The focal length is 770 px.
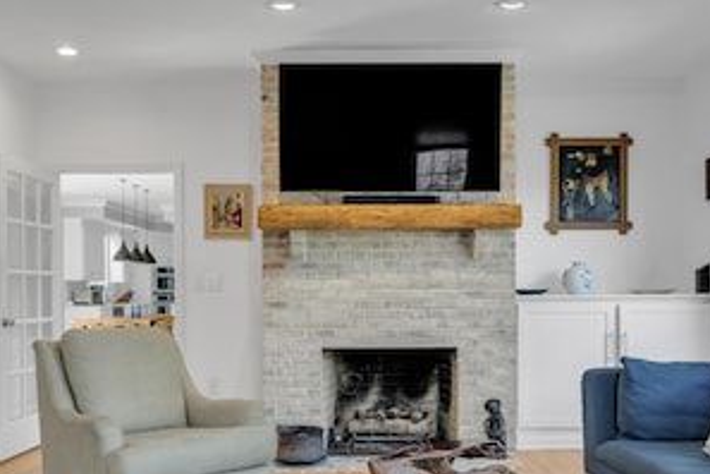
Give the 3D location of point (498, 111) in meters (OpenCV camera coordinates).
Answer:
(0.91, -0.78, 4.93)

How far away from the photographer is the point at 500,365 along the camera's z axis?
4892 mm

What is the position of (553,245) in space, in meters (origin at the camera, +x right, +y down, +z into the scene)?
(1.43, 0.07, 5.54)

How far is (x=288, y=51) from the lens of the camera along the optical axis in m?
4.92

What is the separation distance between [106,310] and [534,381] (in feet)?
22.2

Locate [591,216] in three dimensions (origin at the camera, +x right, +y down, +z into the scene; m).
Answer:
(1.70, -0.14, 5.52)

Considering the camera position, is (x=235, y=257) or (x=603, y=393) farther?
(x=235, y=257)

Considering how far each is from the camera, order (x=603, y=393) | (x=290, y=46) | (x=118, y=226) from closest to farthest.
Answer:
(x=603, y=393) → (x=290, y=46) → (x=118, y=226)

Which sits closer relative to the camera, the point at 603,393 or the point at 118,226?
the point at 603,393

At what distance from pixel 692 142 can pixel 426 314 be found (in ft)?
7.36

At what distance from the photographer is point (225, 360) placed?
215 inches

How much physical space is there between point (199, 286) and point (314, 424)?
4.43 feet

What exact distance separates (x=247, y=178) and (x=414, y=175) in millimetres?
1292

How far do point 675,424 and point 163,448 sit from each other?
84.9 inches

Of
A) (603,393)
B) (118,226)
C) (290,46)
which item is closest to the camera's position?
(603,393)

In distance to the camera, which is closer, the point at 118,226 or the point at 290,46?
the point at 290,46

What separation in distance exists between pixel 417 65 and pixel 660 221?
2.13 meters

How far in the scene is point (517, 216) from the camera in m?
4.80

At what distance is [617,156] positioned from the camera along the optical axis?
5.54 meters

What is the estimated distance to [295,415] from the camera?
4.89m

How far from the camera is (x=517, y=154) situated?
5.58 meters

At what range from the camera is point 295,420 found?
4.88 meters

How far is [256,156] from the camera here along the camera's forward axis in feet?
18.2
